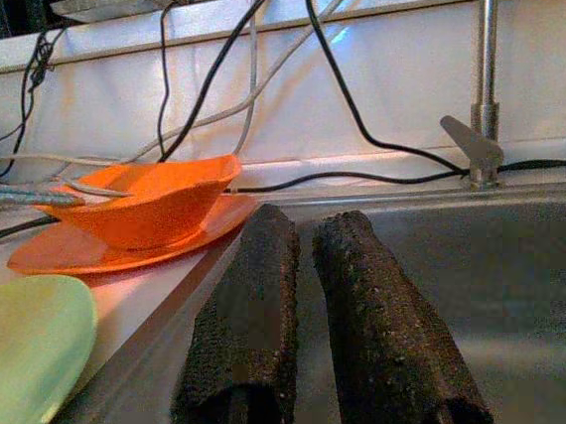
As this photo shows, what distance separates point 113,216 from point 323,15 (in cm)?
30.0

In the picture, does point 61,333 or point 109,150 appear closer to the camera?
point 61,333

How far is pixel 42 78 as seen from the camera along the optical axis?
46.2cm

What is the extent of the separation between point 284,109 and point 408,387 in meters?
0.46

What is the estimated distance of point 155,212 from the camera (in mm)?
311

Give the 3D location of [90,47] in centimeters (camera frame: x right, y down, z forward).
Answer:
(-24.9, -21.4, 50.3)

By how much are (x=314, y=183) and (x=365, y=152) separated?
75 millimetres

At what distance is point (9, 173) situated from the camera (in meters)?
0.58

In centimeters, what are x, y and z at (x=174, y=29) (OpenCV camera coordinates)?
(-13.3, -22.3, 47.5)

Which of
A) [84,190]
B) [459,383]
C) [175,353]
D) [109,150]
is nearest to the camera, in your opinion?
[459,383]

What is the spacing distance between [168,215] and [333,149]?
25.1cm

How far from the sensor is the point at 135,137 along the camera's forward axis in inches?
21.12

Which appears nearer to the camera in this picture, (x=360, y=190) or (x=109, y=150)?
(x=360, y=190)

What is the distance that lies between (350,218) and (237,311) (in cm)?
4.2

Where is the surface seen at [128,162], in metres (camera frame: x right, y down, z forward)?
(-0.207, -0.067, 0.528)

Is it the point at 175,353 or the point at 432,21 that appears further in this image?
the point at 432,21

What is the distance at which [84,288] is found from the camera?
25.9cm

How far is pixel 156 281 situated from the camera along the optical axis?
11.95 inches

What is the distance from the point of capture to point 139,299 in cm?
27.9

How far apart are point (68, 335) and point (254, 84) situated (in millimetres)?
341

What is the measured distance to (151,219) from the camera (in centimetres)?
31.6

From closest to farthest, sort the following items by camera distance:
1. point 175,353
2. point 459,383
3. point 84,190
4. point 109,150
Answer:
point 459,383 < point 175,353 < point 84,190 < point 109,150

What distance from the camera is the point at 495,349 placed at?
422 mm
